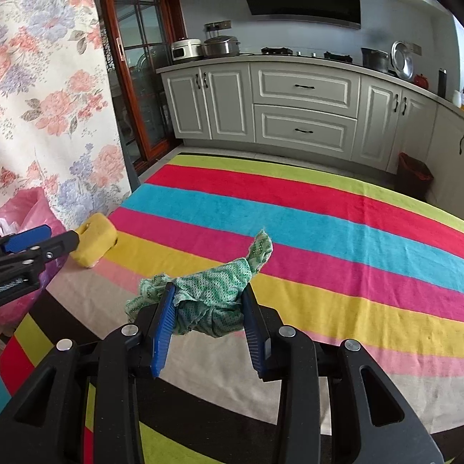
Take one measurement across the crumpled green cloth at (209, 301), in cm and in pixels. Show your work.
Physical size ≈ 3.8 cm
Edge pixels: (197, 272), (223, 336)
Apparent size = sqrt((223 - 197)^2 + (336 - 272)^2) = 69 px
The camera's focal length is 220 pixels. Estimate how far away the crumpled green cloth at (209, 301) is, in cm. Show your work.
Distance = focal length * physical size / apparent size = 220 * 3.8 / 69 = 12.1 cm
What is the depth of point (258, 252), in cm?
12.4
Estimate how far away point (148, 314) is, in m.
0.091
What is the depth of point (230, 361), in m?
0.158
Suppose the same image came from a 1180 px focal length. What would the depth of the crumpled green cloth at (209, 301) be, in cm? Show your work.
Distance = focal length * physical size / apparent size = 1180 * 3.8 / 69 = 65.0 cm
